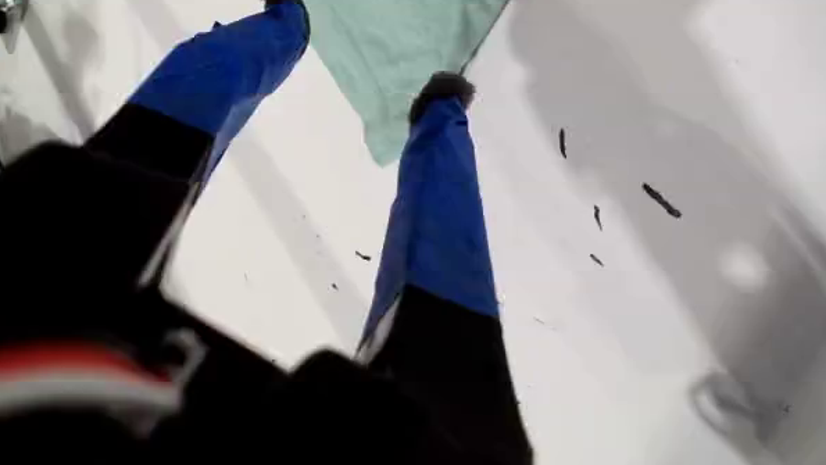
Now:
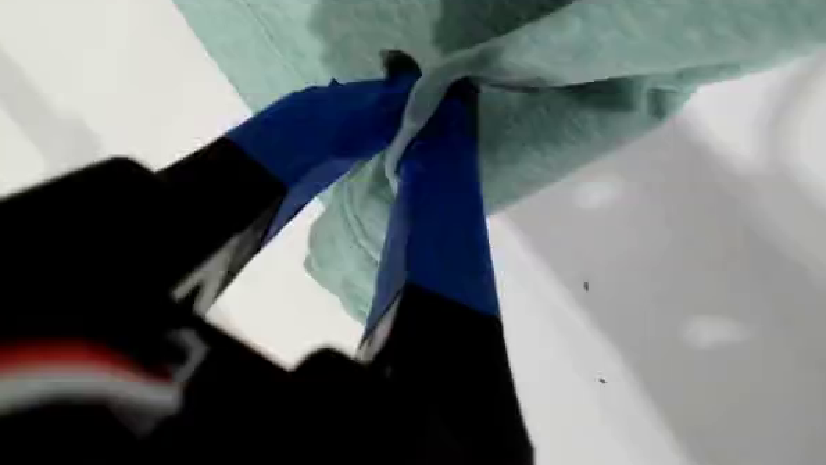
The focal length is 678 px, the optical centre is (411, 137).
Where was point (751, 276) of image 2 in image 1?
out of view
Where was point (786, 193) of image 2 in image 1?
out of view
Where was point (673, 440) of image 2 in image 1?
[533, 113]
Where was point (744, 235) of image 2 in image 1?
out of view
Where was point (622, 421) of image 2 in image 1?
[507, 112]
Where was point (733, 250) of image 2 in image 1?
out of view
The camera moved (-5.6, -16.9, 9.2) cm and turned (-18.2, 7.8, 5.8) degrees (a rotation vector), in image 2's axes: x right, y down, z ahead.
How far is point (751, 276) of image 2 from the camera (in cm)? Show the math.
In image 1: out of view, so can't triangulate
Depth ≈ 13.5 cm
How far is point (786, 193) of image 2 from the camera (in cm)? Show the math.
In image 1: out of view, so can't triangulate
Depth ≈ 12.5 cm
